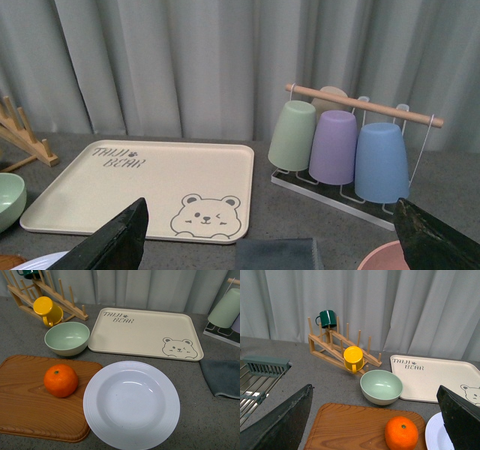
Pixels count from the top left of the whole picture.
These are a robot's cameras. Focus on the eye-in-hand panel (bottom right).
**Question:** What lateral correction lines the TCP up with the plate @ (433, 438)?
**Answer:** 17.2 centimeters right

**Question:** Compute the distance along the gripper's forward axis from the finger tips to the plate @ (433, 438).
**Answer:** approx. 14.4 centimeters

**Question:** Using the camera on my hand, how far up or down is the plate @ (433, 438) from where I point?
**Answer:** 27.8 centimeters down

